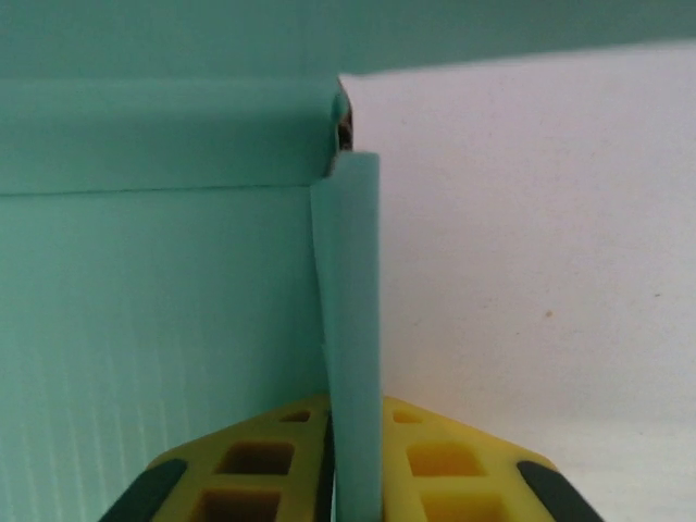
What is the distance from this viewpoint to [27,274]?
0.261 feet

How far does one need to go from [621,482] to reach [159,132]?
122mm

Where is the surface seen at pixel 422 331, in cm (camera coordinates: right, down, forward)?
(1.5, 1.5, 9.1)

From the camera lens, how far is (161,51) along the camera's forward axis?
7.5cm

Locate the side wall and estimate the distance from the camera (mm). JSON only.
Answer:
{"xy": [350, 306], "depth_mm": 52}

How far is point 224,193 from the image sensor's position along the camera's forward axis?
0.080 metres

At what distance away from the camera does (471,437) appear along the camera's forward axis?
0.072 m

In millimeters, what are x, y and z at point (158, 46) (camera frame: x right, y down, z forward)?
(-34, -38, 74)

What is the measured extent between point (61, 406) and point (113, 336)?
0.019 meters

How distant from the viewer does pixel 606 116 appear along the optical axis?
3.33 inches

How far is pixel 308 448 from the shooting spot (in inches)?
2.72

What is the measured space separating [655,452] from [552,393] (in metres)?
0.028

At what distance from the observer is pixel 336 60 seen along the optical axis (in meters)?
0.081

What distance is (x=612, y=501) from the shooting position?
96 millimetres

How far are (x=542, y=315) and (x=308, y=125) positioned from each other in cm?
6.2
